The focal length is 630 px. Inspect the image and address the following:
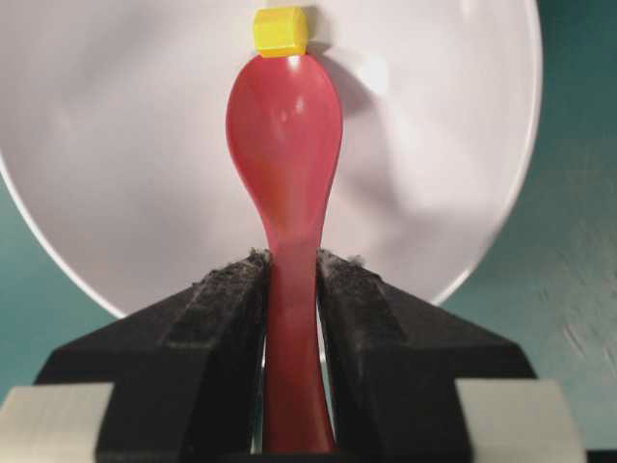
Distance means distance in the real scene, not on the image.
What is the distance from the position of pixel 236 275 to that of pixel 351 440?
42 mm

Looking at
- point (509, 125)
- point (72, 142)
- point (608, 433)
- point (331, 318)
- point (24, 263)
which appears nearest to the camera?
point (331, 318)

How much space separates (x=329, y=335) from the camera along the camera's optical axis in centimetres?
12.4

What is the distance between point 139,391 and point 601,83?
183 millimetres

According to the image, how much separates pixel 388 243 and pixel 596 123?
3.17 inches

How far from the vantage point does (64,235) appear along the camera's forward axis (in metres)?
0.19

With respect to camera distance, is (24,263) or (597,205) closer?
(597,205)

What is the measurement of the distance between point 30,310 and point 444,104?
8.22 inches

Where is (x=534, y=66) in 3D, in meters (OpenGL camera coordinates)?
(0.054, 0.041, -0.146)

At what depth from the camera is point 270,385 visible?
0.405 ft

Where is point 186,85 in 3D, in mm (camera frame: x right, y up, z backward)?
(-39, 51, -207)

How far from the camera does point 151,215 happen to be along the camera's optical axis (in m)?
0.20

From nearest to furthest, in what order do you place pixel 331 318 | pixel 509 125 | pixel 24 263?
1. pixel 331 318
2. pixel 509 125
3. pixel 24 263

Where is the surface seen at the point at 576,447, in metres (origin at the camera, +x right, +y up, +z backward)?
(0.029, -0.022, -0.067)

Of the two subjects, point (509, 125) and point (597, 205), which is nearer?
point (509, 125)

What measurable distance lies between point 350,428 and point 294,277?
47mm

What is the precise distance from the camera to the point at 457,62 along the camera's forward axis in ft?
0.57

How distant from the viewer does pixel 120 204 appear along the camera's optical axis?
0.20m

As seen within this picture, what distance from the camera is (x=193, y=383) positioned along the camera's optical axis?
0.08 meters

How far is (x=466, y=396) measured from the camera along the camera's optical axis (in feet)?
0.25

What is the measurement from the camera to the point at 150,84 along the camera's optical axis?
0.669ft

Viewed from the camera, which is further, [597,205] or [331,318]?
[597,205]
